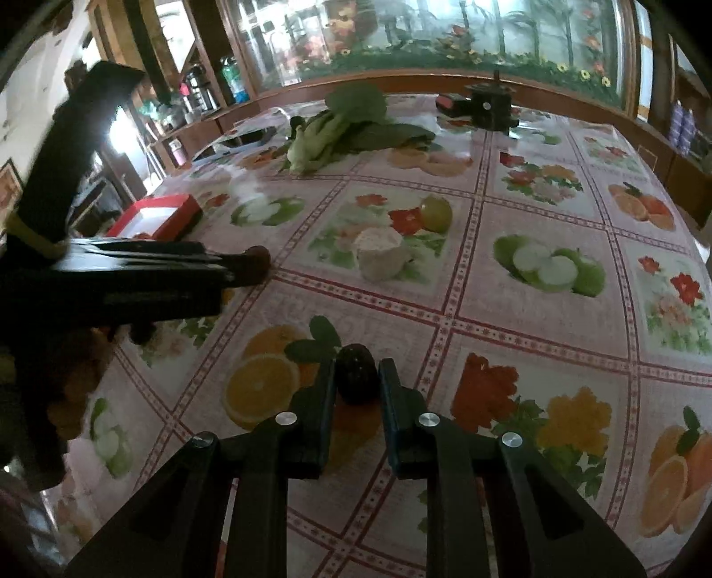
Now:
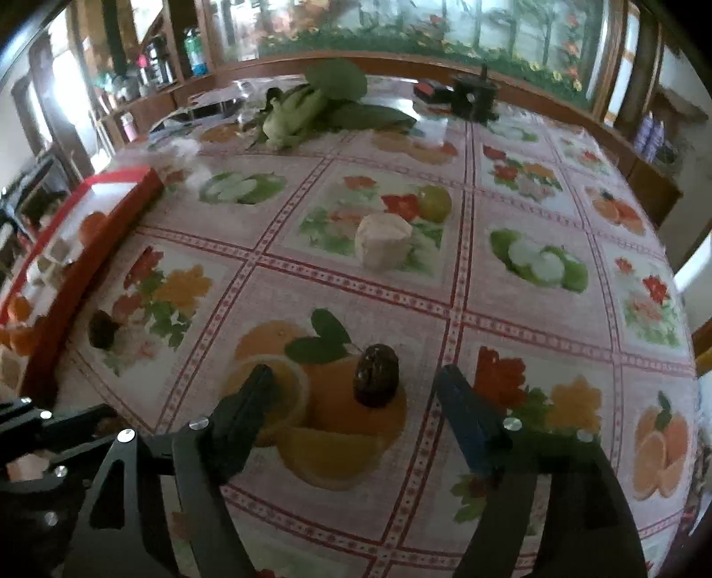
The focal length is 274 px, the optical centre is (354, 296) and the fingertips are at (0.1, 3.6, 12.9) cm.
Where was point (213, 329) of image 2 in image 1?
[230, 331]
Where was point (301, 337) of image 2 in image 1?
[299, 339]
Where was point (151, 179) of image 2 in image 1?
[190, 205]
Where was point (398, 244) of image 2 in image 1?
[388, 255]
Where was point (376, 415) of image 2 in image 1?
[352, 411]
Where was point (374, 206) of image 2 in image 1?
[381, 221]
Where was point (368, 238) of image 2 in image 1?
[360, 251]
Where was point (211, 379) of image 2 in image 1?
[223, 372]
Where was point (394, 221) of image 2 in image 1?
[389, 233]
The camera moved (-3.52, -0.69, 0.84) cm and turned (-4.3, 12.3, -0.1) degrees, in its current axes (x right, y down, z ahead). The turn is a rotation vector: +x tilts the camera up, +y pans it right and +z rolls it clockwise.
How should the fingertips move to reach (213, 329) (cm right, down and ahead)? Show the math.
Match in image 1: (230, 331)
Lens distortion: large, but it mostly cancels out here
With the camera's turn undone = (230, 331) rotated by (4.3, -12.3, 0.1) degrees = (151, 313)
Disparity in x = 151 - 213 = -62 px
Pixels from centre = 151 - 354 = -203 px
Depth = (focal length * move right - pixels from centre * move ahead) / disparity = (274 * (-3.52) - (-203) * 0.84) / (-62) = (-964.48 - (-170.52)) / (-62) = -793.96 / (-62) = 12.8 cm
Right of the camera ~ -7.3 cm
Down from the camera ~ 1.7 cm
From the fingertips = (right, down, depth) - fingertips = (-7.3, 1.7, 12.8) - (0.1, 3.6, 12.9) = (-7.4, -1.9, -0.1) cm
Between the fingers? no
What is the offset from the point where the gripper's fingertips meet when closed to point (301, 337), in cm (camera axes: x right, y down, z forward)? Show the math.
Match in image 1: (299, 339)
Lens distortion: small
With the camera's turn undone = (299, 339) rotated by (4.3, -12.3, 0.1) degrees = (235, 320)
Disparity in x = 235 - 301 = -66 px
Pixels from centre = 235 - 354 = -119 px
Depth = (focal length * move right - pixels from centre * move ahead) / disparity = (274 * (-3.52) - (-119) * 0.84) / (-66) = (-964.48 - (-99.96)) / (-66) = -864.52 / (-66) = 13.1 cm
Right of the camera = (x - centre x) * depth / focal length = (301 - 354) * 13.1 / 274 = -2.5 cm
Down from the camera = (y - centre y) * depth / focal length = (337 - 296) * 13.1 / 274 = 2.0 cm
From the fingertips = (right, down, depth) - fingertips = (-2.5, 2.0, 13.1) - (0.1, 3.6, 12.9) = (-2.6, -1.6, 0.2) cm
Between the fingers? maybe
